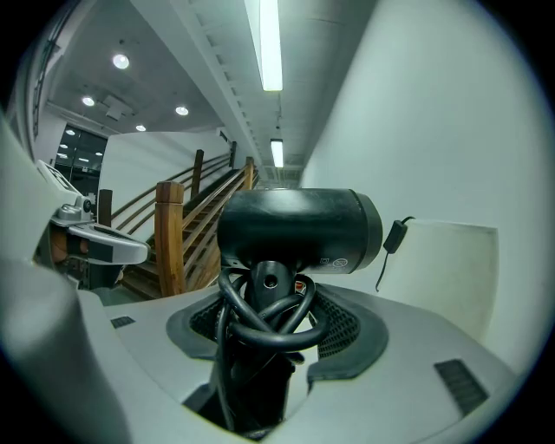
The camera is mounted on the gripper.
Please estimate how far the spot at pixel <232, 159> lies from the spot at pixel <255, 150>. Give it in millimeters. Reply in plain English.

Straight-line distance, the spot at pixel <232, 159> to the spot at pixel <255, 150>: 2325 mm.

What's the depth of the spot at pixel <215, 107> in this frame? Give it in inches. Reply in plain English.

The spot at pixel <215, 107> lies at roughly 46.5 in from the camera.

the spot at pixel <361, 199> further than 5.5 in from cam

no

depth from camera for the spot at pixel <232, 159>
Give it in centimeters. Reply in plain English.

The spot at pixel <232, 159> appears at a camera distance of 436.5 cm.

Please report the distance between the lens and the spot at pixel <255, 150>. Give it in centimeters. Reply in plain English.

Measured from the camera, the spot at pixel <255, 150> is 251.1 cm away.

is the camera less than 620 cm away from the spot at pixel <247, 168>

yes

